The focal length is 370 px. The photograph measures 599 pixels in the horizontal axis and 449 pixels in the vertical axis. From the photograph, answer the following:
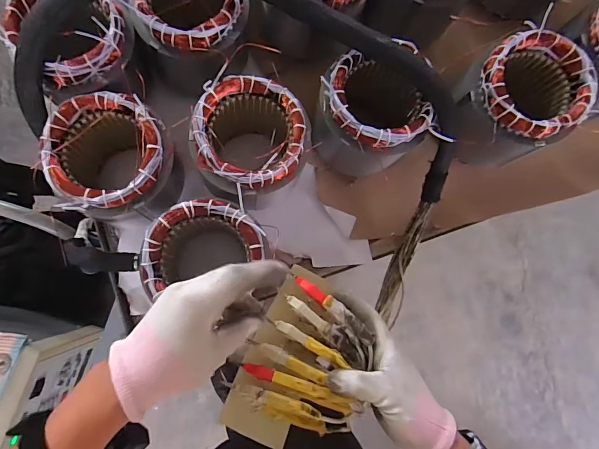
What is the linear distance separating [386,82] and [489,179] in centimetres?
24.7

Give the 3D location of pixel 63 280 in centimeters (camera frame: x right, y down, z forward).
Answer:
(-45.3, 10.8, 67.9)

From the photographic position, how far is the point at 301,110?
464mm

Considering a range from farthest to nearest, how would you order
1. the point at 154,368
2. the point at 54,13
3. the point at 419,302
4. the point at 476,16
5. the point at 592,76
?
the point at 419,302, the point at 476,16, the point at 592,76, the point at 54,13, the point at 154,368

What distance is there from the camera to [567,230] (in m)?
1.648

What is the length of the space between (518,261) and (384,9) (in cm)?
138.9

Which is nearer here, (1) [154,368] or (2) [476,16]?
(1) [154,368]

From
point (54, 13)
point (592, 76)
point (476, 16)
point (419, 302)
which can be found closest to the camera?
point (54, 13)

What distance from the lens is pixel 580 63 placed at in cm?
52.3

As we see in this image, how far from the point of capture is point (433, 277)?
1.548 m

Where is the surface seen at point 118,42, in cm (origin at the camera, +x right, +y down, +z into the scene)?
(-23.2, -23.2, 45.8)

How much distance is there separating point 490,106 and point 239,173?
347 millimetres

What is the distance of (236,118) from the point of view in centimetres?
59.4

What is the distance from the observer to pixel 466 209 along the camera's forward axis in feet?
2.123

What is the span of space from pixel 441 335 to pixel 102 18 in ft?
4.872

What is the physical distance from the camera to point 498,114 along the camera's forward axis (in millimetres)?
513

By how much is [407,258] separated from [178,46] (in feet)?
1.453

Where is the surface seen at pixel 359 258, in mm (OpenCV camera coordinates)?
(92, 53, 595)

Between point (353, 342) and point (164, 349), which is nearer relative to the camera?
point (164, 349)

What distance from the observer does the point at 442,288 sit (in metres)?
1.559

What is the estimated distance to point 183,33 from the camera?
465mm

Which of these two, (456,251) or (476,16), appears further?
(456,251)

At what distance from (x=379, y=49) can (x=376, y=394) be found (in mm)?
424
